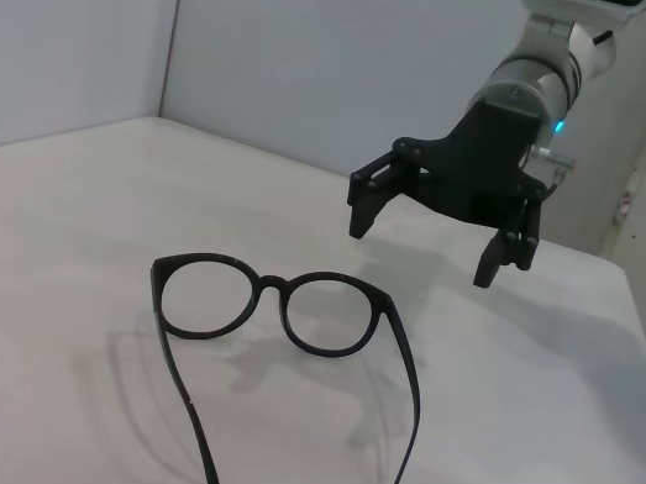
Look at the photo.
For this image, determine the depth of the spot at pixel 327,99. about 892 mm
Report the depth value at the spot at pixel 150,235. about 589 mm
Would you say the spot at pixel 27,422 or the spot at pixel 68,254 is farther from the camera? the spot at pixel 68,254
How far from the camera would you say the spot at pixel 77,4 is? about 729 mm
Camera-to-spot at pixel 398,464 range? about 385 mm
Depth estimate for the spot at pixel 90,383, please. about 387 mm
